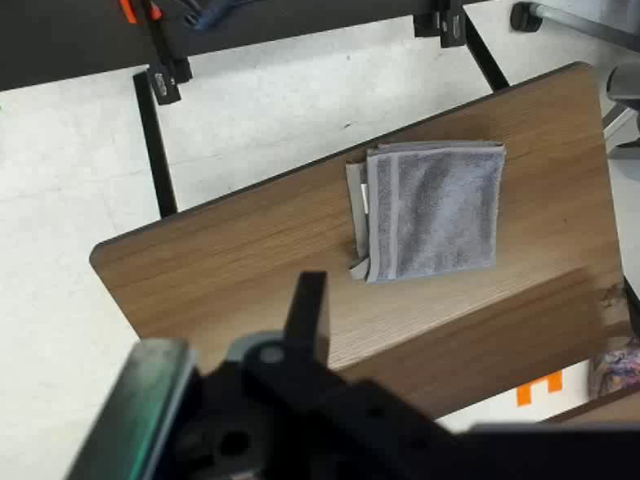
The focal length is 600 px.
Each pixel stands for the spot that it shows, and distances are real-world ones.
The distance separating the point at (434, 477) and the point at (263, 428) is roughly 0.05 meters.
Between the point at (530, 195) and the point at (263, 428), the more distant from the lens is the point at (530, 195).
The range from the camera to the point at (103, 171) is 1.43 meters.
